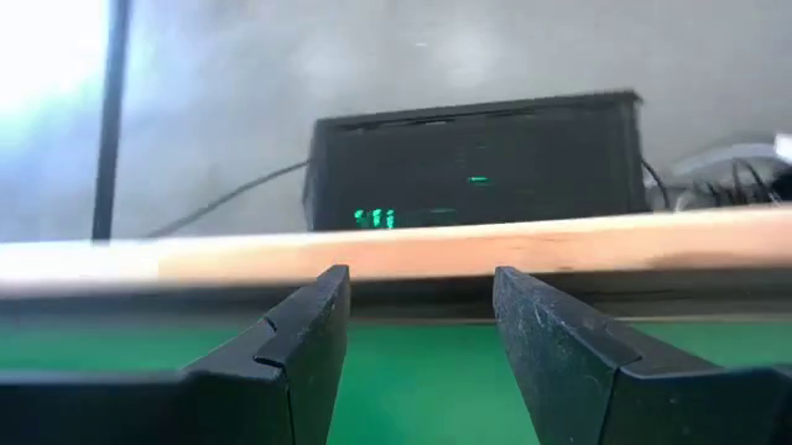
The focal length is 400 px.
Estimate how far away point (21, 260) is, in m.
0.26
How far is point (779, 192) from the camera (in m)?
0.84
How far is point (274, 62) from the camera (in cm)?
120.9
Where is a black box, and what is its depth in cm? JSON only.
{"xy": [477, 162], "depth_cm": 55.7}
